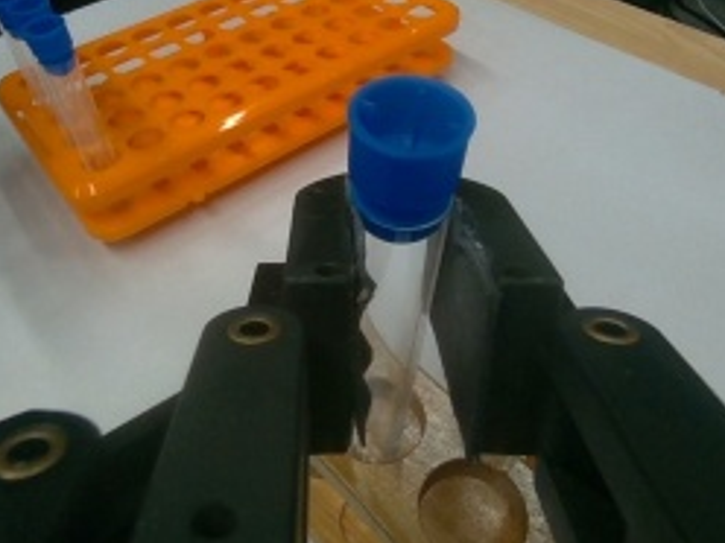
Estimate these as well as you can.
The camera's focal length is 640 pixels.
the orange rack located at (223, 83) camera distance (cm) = 33
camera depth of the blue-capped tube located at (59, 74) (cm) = 25
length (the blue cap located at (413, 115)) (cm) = 2
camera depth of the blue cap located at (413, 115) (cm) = 7
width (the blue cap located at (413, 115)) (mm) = 13
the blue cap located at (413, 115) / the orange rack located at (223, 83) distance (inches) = 11
